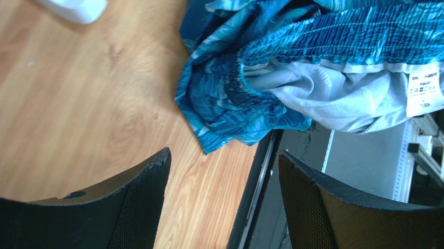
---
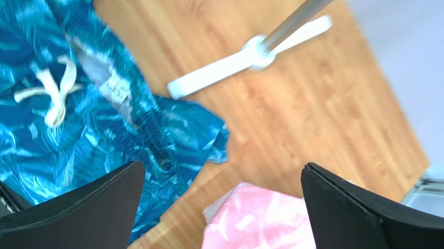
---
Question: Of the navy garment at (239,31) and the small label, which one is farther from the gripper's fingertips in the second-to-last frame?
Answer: small label

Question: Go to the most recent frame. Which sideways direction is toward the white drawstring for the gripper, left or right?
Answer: left

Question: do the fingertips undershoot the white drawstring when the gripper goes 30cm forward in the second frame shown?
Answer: no

